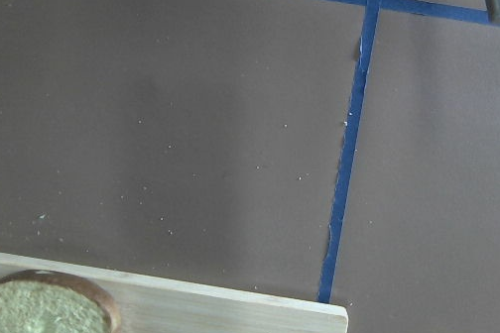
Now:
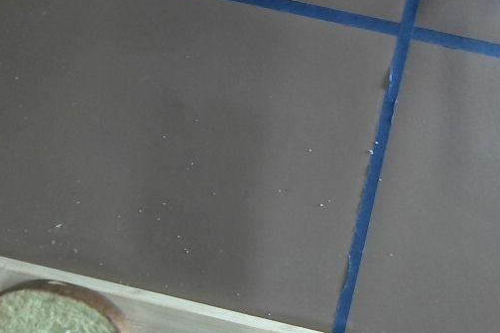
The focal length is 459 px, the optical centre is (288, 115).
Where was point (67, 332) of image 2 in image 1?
[58, 319]
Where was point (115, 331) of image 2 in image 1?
[105, 314]
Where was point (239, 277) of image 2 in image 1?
[223, 254]
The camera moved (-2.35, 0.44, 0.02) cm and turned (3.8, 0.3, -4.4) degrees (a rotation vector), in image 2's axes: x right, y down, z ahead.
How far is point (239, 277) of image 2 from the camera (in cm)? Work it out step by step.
Same point in image 1: (223, 254)
Lens distortion: small
Without the rotation = (223, 254) rotated by (-3.8, -0.3, 4.4) degrees = (207, 282)
Parallax in x = 207 - 239 = -32 px
Pixels from centre = 207 - 288 = -81 px
Depth = (focal length * move right - pixels from centre * move ahead) / parallax = (459 * (-2.35) - (-81) * 0.02) / (-32) = (-1078.65 - (-1.62)) / (-32) = -1077.03 / (-32) = 33.7 cm
